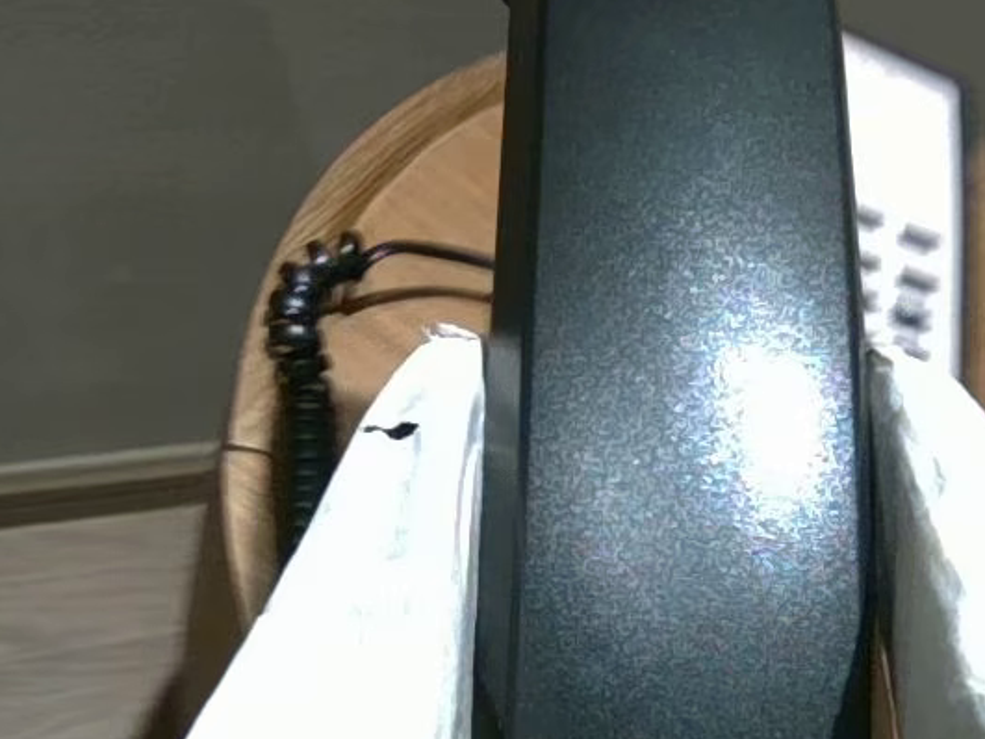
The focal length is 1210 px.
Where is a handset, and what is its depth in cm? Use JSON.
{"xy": [666, 533], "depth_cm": 10.9}
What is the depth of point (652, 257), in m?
0.119
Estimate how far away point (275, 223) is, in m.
0.679
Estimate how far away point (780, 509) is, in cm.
11.1
